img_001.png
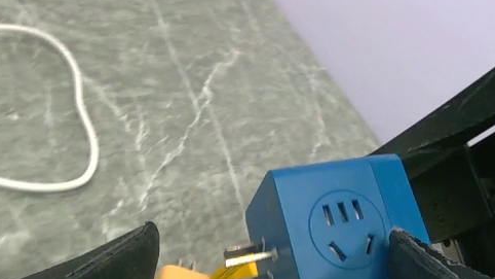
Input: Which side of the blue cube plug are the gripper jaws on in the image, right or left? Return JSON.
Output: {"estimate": "left"}
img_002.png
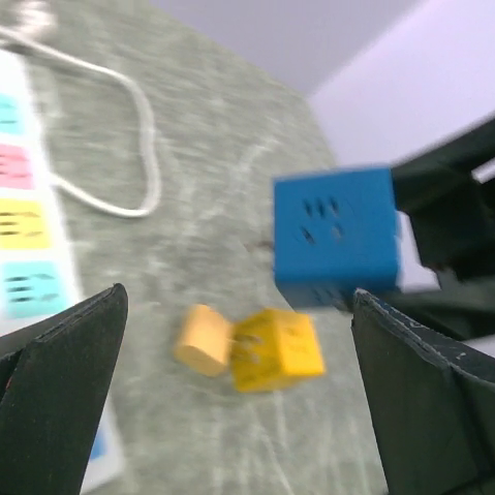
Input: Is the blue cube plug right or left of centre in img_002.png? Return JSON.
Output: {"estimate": "right"}
